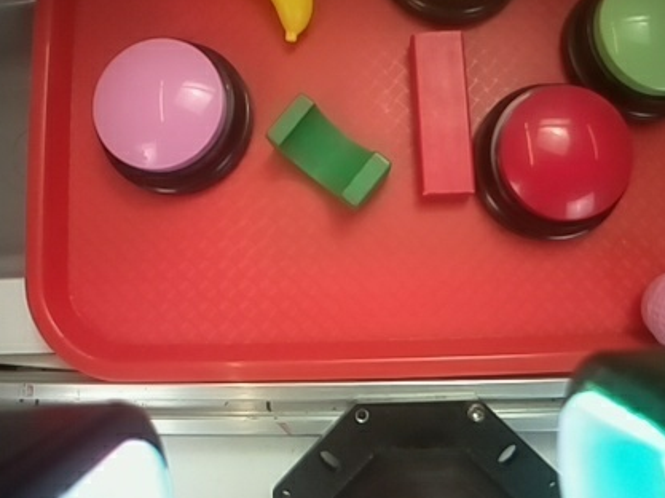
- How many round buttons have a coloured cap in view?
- Three buttons
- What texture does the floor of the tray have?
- It has a fine raised crisscross texture.
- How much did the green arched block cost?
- Can't tell from the photo
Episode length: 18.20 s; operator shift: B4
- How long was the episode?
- The episode was 18.20 s long.
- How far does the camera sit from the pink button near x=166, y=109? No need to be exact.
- ~27 centimeters
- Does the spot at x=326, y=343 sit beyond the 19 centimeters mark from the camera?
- yep
